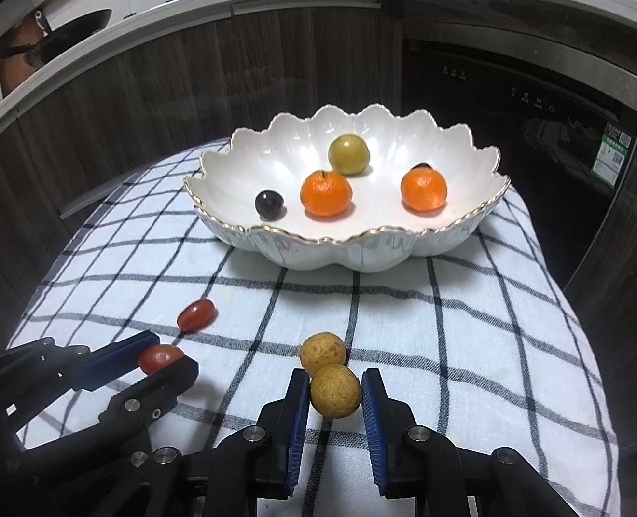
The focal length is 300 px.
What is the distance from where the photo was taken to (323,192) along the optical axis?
0.847 feet

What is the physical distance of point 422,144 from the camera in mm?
322

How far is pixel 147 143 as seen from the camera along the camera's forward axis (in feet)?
2.03

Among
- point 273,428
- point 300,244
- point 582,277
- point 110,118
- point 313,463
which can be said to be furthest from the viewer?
point 110,118

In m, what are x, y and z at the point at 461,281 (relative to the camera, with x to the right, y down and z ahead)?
(0.109, 0.015, 0.208)

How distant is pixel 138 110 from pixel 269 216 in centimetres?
57.9

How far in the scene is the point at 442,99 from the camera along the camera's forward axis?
564 mm

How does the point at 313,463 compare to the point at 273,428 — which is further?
the point at 313,463

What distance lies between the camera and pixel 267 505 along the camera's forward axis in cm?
10.9

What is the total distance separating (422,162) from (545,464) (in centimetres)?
31.6

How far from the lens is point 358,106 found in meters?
0.75

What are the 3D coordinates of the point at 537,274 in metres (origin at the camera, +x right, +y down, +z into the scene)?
(0.185, 0.007, 0.202)

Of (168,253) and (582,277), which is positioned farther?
(582,277)

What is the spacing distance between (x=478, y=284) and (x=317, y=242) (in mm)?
130

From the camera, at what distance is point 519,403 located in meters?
0.13

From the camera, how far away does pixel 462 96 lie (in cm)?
50.3

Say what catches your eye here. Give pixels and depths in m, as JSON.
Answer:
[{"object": "built-in oven", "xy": [524, 125], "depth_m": 0.384}, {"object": "tan round fruit", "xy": [336, 391], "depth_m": 0.110}]

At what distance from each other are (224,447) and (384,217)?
0.785ft
